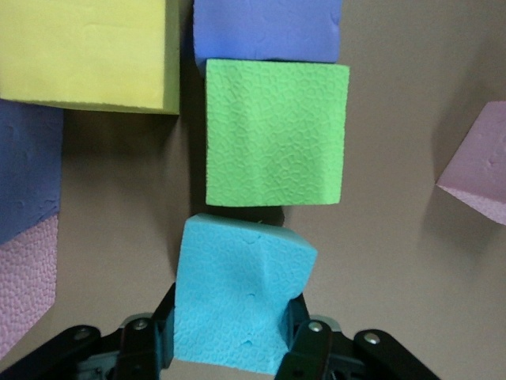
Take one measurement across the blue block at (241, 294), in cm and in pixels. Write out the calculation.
True span ≈ 4.7 cm
Opposite edges: (177, 284), (287, 302)
Apparent span = √((287 − 177)² + (302 − 284)²) = 111 px
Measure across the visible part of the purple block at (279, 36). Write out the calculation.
True span ≈ 5.8 cm
Opposite edges: (194, 36), (338, 36)
Apparent span = 338 − 194 = 144 px
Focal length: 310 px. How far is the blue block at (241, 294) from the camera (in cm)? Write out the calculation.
Distance = focal length × true span ÷ apparent span = 310 × 4.7 ÷ 111 = 13.1 cm
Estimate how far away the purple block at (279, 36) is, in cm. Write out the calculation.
Distance = focal length × true span ÷ apparent span = 310 × 5.8 ÷ 144 = 12.5 cm
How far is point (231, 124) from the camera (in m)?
0.124
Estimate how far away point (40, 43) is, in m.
0.110
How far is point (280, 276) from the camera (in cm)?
12.9
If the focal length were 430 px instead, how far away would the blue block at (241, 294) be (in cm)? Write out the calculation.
Distance = focal length × true span ÷ apparent span = 430 × 4.7 ÷ 111 = 18.2 cm
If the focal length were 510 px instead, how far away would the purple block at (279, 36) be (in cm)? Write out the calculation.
Distance = focal length × true span ÷ apparent span = 510 × 5.8 ÷ 144 = 20.5 cm
